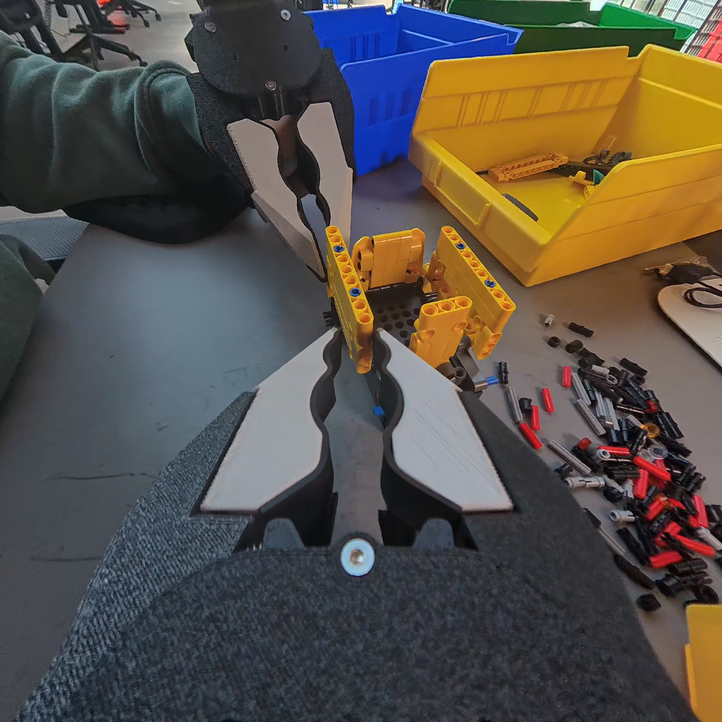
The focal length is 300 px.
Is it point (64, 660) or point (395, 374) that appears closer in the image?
point (64, 660)

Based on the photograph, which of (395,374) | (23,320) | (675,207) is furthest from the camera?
(675,207)

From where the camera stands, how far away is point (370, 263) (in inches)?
7.25

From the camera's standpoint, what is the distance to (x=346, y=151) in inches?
7.39

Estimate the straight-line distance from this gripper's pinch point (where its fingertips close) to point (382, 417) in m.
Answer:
0.06

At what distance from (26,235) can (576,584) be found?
58.0cm

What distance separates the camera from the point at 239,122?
7.01 inches

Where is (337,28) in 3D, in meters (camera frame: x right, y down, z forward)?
(-0.031, -0.452, 0.412)

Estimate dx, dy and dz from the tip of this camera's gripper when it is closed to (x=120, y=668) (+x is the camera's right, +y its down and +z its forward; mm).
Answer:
(-32, 55, -113)

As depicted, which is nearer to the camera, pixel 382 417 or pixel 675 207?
pixel 382 417

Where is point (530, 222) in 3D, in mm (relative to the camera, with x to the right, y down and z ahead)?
(125, -102, 224)

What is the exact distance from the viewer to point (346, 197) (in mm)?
190

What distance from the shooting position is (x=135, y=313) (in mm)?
229

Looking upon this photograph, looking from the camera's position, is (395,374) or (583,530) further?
(395,374)

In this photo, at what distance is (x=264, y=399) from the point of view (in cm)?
9.2

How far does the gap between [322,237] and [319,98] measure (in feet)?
0.38

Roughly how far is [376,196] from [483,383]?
0.26m

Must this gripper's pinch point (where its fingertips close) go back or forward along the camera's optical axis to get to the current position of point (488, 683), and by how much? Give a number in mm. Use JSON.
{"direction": "back", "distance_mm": 113}

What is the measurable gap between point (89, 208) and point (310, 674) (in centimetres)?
39.1

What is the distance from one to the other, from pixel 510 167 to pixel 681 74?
0.18 m

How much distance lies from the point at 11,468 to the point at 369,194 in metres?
0.36

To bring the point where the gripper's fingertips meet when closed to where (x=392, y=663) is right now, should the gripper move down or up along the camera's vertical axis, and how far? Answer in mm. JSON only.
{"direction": "down", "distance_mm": 55}

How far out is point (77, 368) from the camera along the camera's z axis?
0.658ft

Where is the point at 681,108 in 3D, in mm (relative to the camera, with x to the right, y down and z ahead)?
(343, -270, 324)

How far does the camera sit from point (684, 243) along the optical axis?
301 millimetres

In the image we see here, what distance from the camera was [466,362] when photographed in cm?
17.3

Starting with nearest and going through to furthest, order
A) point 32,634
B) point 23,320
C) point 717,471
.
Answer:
point 32,634, point 717,471, point 23,320
